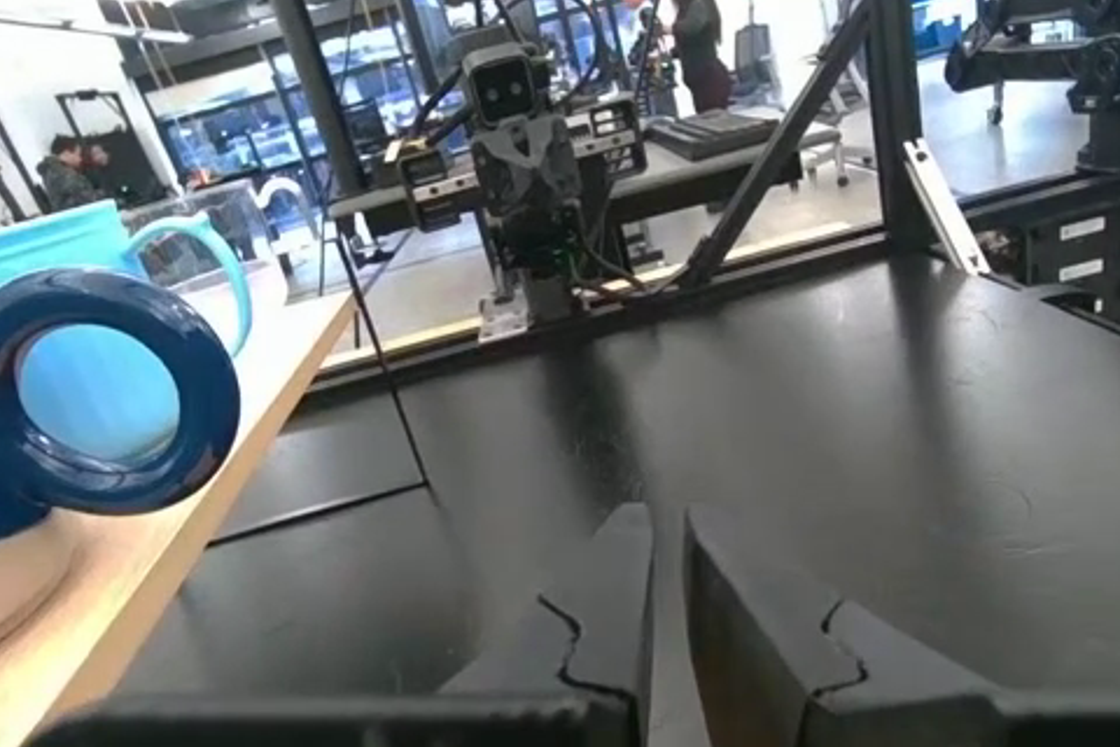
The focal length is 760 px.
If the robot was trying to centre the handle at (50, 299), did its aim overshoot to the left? no
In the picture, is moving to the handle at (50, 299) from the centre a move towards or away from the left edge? towards
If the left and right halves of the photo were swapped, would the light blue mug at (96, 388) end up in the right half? yes
